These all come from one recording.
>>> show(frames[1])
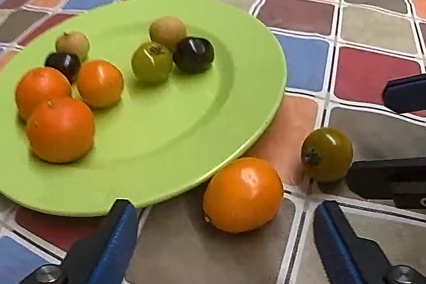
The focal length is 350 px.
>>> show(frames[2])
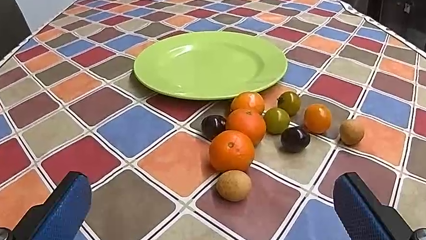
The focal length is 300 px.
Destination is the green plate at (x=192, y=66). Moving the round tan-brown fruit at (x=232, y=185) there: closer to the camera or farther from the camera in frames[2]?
Farther

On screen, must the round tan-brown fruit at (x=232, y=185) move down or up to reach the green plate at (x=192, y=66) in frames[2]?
Up

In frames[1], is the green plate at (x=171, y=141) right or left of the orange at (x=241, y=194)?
Left

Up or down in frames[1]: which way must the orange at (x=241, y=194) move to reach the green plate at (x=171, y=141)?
Up

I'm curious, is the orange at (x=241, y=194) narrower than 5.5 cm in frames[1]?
Yes

